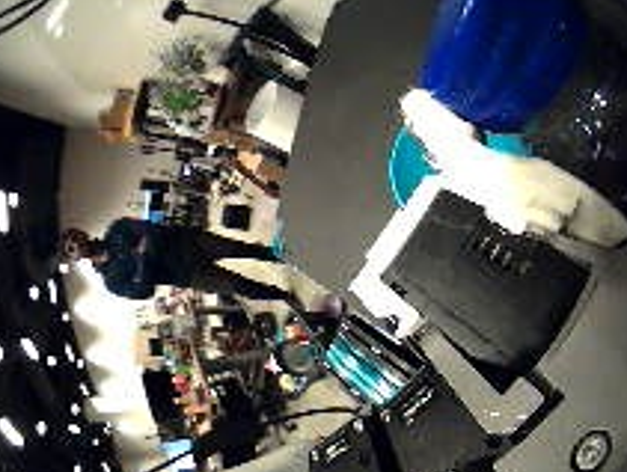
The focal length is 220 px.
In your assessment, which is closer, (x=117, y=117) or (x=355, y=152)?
(x=355, y=152)

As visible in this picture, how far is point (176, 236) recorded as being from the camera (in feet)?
4.32

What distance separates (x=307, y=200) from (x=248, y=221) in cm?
268.1

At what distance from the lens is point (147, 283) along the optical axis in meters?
1.13

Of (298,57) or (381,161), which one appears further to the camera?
(298,57)

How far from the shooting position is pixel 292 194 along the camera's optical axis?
0.64m

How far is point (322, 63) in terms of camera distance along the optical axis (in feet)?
1.98

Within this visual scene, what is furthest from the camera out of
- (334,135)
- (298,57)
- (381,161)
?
(298,57)

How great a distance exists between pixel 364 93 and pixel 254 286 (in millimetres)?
1491

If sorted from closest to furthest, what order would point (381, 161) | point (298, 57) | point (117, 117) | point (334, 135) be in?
point (381, 161), point (334, 135), point (298, 57), point (117, 117)

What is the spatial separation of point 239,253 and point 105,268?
2.973ft

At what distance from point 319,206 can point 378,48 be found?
414 millimetres

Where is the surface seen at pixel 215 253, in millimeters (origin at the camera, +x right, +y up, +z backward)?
(-675, -118, -1501)

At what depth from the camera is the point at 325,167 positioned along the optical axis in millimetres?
546

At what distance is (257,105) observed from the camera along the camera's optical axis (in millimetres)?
1180

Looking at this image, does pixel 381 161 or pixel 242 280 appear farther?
pixel 242 280

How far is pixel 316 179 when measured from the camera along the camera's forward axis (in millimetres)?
569

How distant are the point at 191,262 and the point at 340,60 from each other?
1.34m

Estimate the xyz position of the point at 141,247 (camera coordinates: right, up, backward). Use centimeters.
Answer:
(-101.1, -5.7, -114.3)

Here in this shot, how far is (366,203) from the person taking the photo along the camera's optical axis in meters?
0.44

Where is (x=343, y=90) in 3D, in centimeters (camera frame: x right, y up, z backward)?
(7.5, 36.8, -52.2)

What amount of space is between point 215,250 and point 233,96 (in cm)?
99.1

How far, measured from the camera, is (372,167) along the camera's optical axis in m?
0.44
